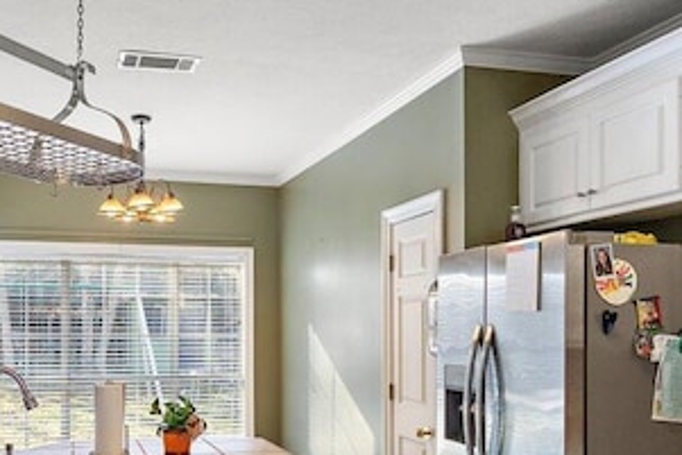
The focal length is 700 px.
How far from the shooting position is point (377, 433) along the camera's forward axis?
162 inches

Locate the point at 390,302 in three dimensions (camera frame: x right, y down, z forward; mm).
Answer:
(263, 433, 4060)

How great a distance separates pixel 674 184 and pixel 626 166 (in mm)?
246

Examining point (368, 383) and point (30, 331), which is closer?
point (368, 383)

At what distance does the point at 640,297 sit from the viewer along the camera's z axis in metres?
2.57

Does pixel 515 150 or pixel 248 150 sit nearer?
pixel 515 150

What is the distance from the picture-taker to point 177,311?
18.3ft

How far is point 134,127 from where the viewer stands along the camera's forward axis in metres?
4.34

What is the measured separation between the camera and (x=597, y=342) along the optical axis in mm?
2519

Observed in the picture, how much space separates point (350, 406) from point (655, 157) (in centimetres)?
243

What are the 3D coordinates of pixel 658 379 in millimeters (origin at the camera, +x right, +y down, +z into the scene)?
(1053, 530, 2570)

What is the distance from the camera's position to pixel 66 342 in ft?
17.1

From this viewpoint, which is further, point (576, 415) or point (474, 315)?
point (474, 315)

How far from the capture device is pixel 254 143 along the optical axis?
192 inches

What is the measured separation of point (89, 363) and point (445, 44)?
358cm

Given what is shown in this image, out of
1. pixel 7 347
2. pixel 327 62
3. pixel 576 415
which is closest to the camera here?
pixel 576 415

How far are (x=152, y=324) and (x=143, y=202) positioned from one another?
228 centimetres

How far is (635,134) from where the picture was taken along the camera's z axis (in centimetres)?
289

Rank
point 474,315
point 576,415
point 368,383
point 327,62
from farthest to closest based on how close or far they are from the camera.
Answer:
1. point 368,383
2. point 327,62
3. point 474,315
4. point 576,415

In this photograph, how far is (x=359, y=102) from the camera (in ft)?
13.6

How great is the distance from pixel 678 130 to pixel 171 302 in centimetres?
390

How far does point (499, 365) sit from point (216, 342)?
334 cm

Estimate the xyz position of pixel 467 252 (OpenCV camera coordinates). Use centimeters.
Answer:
(50, 12, 305)
